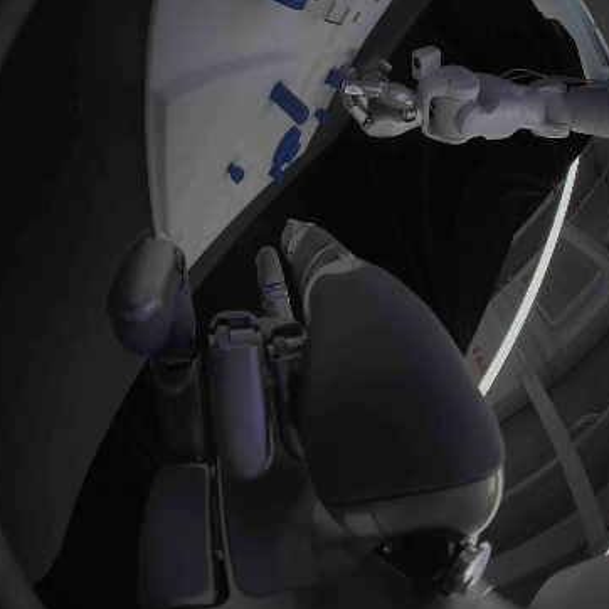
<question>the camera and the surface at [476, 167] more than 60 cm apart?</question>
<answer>yes</answer>
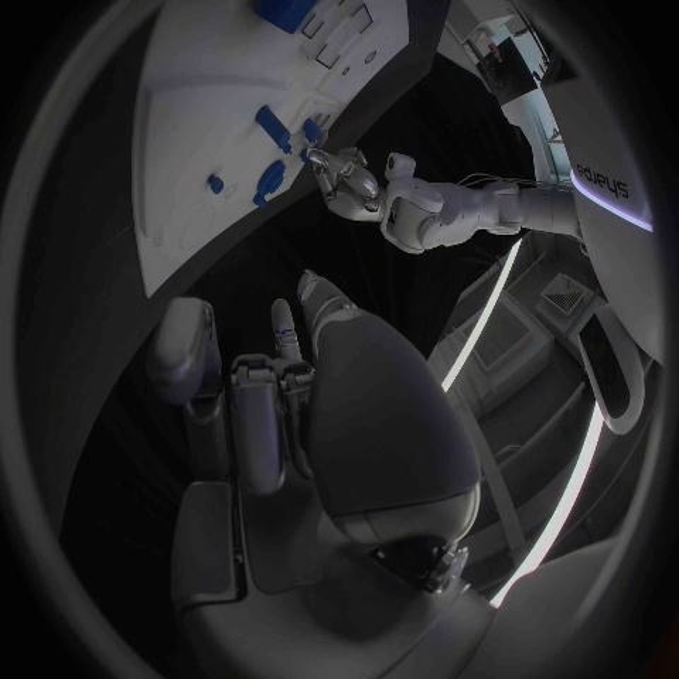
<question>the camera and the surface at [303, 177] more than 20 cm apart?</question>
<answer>yes</answer>
